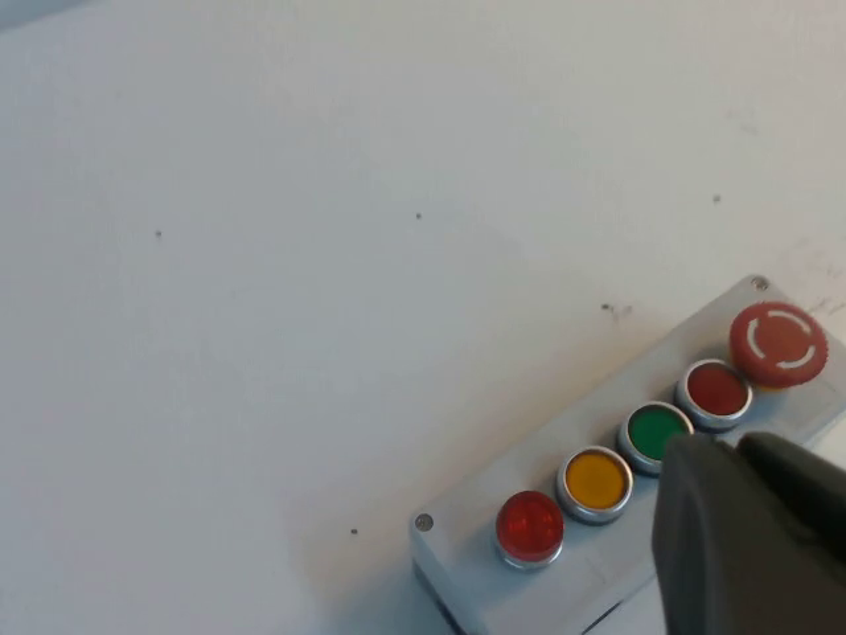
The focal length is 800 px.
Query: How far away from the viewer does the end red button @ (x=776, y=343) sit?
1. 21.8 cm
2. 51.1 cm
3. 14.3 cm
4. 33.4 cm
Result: 4
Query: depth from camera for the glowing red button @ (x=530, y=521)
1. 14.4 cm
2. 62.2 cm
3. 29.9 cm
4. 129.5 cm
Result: 3
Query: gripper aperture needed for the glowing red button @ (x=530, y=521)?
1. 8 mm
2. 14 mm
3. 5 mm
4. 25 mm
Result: 4
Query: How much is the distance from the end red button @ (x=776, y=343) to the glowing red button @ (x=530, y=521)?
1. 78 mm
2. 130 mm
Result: 2
